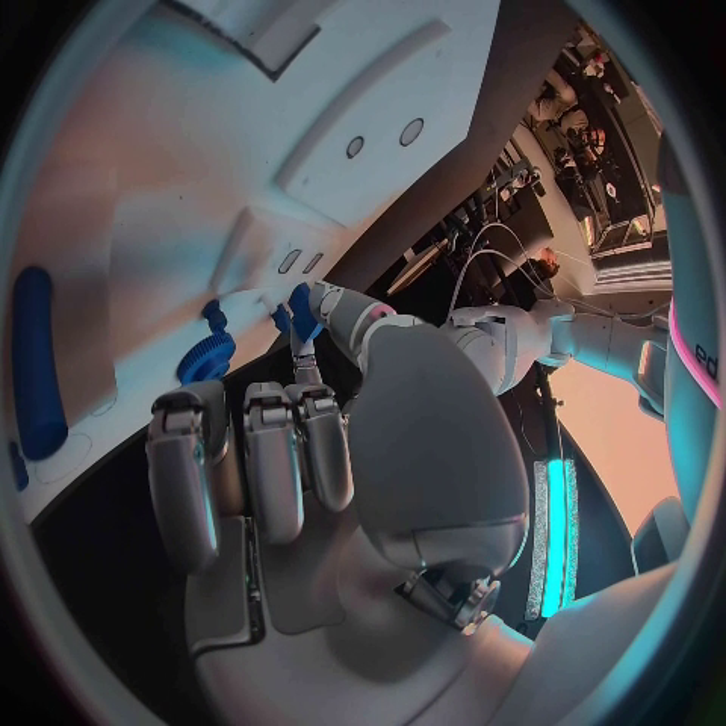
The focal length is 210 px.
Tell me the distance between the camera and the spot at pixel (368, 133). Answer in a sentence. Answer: The spot at pixel (368, 133) has a depth from the camera of 9.1 cm.
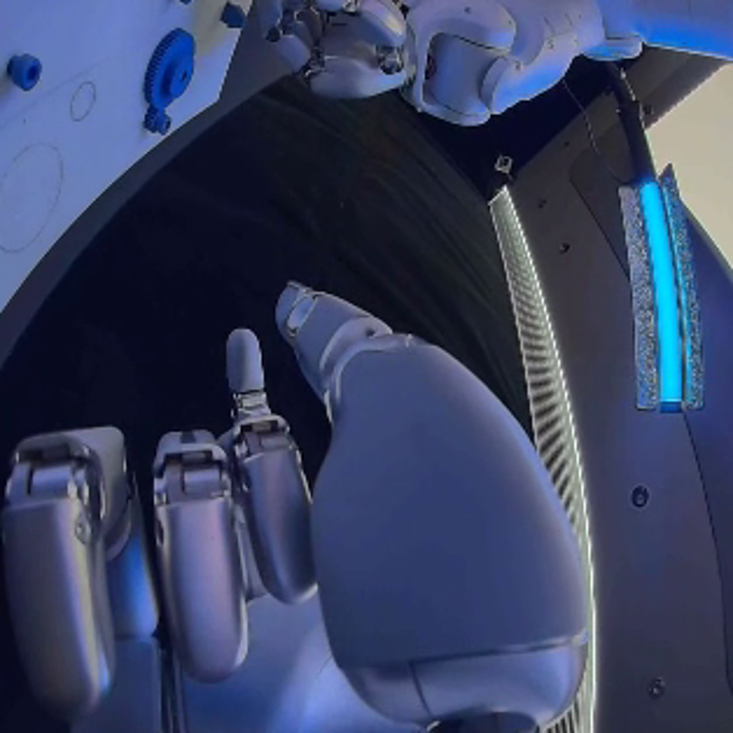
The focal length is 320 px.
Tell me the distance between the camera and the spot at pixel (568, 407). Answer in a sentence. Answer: The spot at pixel (568, 407) has a depth from the camera of 156.2 cm.
